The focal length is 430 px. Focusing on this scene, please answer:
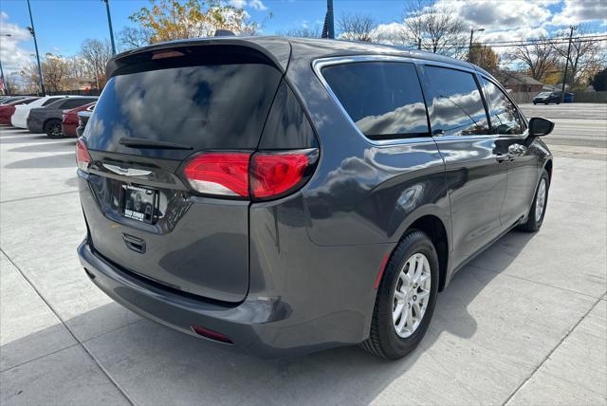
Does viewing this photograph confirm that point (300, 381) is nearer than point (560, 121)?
Yes

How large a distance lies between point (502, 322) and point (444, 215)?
984 millimetres

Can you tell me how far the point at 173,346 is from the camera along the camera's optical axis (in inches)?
109

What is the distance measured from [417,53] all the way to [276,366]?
7.35 feet

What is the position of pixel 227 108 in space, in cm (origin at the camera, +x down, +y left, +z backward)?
(-43, 35, -195)

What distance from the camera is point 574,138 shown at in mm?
15117

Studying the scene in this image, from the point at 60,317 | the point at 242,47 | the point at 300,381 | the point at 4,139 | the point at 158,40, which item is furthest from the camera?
the point at 158,40

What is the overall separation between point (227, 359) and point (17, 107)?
68.5 ft

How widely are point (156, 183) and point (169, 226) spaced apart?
0.21 meters

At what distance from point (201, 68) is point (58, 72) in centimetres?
9024

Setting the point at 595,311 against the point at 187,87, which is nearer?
the point at 187,87

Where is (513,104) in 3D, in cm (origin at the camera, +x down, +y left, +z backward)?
(-95, -204, -418)

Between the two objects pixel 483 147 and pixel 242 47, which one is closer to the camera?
pixel 242 47

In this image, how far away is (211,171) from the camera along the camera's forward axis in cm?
187

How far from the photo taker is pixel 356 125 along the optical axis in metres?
2.17

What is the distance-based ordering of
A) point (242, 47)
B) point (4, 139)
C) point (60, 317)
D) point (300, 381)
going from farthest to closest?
1. point (4, 139)
2. point (60, 317)
3. point (300, 381)
4. point (242, 47)

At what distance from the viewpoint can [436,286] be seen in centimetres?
278

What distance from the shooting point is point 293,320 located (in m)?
1.96

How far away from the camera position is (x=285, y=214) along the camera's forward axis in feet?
6.00

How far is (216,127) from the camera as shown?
1.93 meters

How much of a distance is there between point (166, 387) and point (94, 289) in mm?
1583

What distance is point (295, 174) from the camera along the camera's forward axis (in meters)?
1.85

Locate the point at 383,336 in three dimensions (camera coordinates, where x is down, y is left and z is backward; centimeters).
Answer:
(73, -44, -237)
